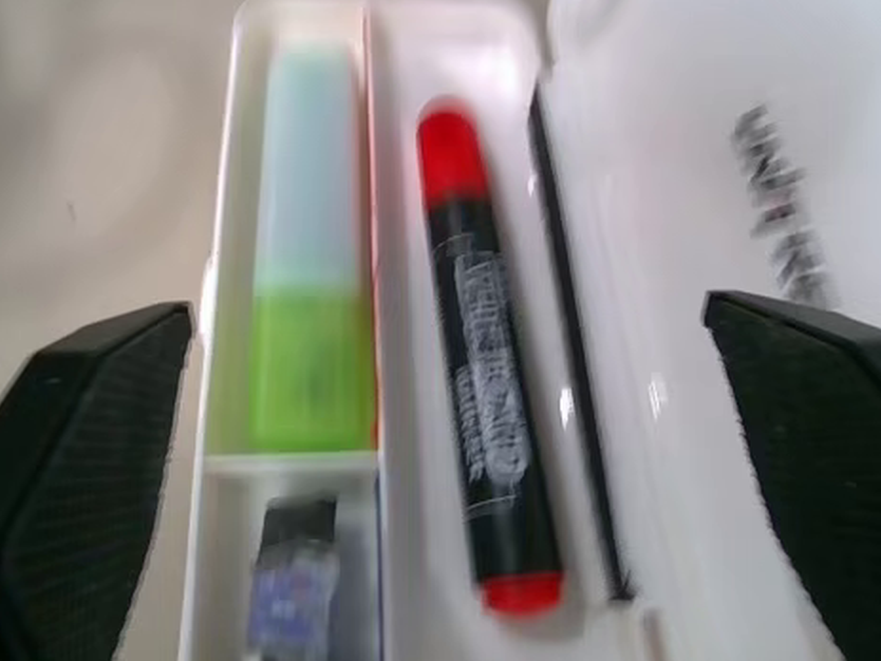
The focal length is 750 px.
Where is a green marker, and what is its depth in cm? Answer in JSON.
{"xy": [314, 361], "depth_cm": 16.0}
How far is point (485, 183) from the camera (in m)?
0.19
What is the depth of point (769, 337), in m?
0.09
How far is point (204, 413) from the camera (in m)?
0.16
